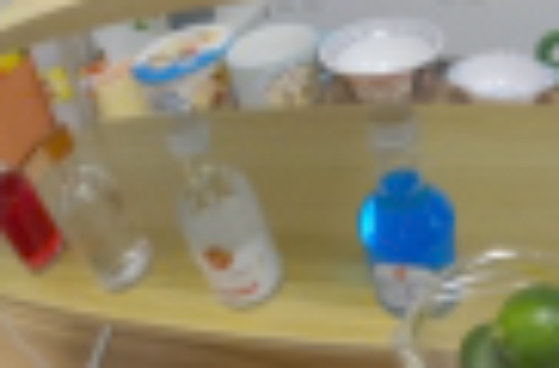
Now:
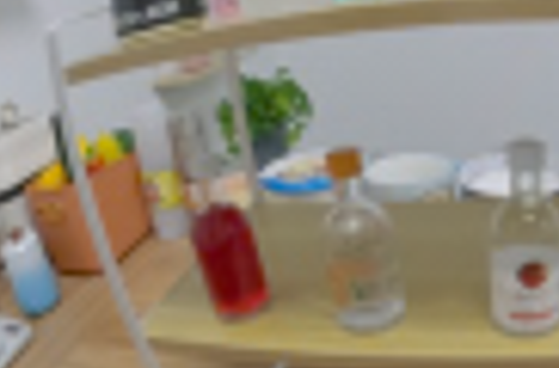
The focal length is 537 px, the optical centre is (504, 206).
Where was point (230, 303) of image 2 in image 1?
[30, 259]
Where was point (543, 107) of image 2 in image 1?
out of view
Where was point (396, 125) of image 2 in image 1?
out of view
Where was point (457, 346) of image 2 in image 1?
[178, 314]
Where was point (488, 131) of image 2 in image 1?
out of view
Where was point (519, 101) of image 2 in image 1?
out of view
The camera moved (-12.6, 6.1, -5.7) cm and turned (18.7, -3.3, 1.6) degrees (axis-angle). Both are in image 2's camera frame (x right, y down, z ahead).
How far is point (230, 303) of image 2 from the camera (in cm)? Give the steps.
Same point in image 1: (30, 259)
Lens distortion: too large to triangulate
Depth ≈ 28.2 cm
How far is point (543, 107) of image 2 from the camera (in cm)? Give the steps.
Same point in image 1: out of view, so can't triangulate
Depth ≈ 207.1 cm
